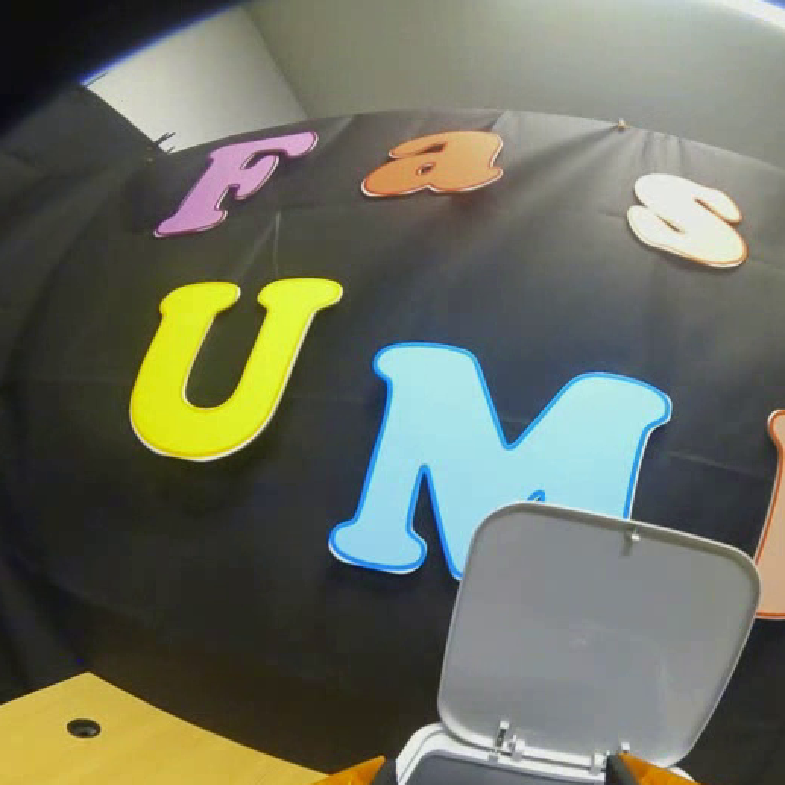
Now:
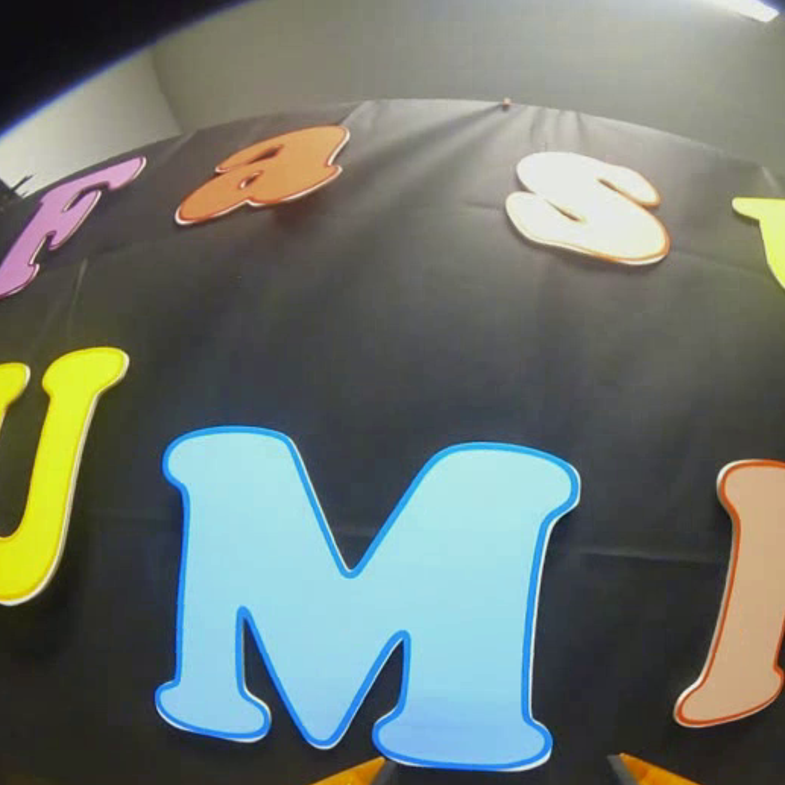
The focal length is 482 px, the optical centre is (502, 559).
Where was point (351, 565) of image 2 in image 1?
[510, 442]
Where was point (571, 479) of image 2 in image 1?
[666, 404]
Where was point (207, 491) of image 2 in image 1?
[408, 383]
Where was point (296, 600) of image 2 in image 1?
[466, 463]
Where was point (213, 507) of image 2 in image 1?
[412, 395]
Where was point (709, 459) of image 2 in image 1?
[764, 406]
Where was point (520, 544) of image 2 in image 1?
[627, 441]
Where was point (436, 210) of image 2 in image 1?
[576, 212]
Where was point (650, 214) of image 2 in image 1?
[733, 229]
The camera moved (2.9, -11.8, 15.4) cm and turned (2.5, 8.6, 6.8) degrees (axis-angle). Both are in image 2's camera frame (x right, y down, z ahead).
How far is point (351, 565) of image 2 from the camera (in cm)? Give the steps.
Match in image 1: (510, 442)
Lens distortion: too large to triangulate
Depth by eye ≈ 34.5 cm
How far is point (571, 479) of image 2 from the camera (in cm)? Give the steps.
Match in image 1: (666, 404)
Lens distortion: too large to triangulate
Depth by eye ≈ 36.4 cm
